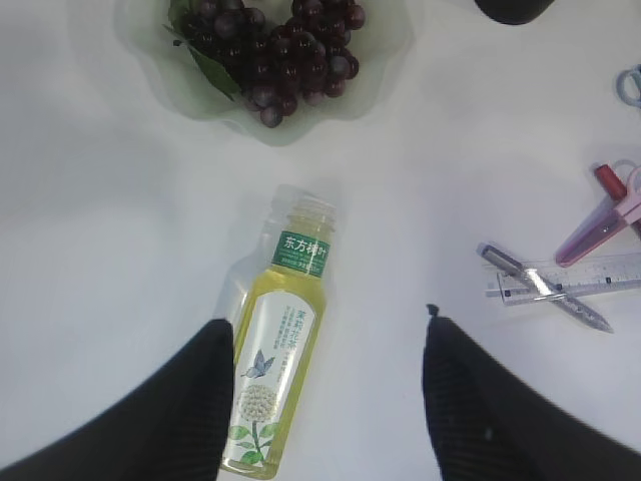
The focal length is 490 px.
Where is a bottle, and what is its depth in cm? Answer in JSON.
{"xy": [279, 371], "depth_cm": 34.8}
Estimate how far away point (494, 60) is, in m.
0.456
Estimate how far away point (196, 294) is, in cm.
40.6
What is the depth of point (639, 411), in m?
0.433
